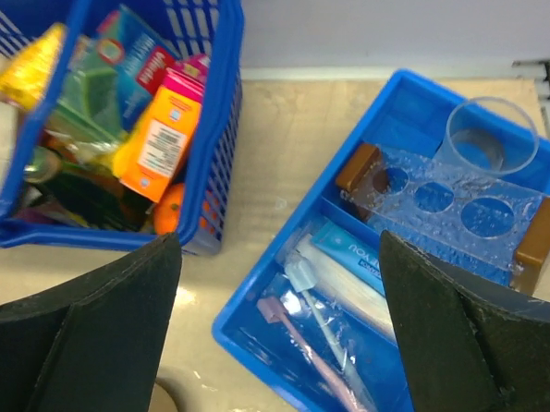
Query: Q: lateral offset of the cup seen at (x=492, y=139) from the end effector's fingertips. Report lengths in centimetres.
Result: Right 22.5 centimetres.
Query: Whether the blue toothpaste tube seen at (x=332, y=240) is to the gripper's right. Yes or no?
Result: Yes.
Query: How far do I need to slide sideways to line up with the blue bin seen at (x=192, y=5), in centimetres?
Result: Left 9.4 centimetres.
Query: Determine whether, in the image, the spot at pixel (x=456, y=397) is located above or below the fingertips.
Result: Below.
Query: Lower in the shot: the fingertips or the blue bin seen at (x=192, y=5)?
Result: The fingertips.
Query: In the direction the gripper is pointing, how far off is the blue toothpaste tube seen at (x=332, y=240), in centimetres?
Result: 14.0 centimetres.
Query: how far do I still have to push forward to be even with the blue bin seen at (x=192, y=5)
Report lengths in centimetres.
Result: 31.6 centimetres.
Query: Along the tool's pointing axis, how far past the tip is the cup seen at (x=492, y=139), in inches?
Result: 8.3 inches.
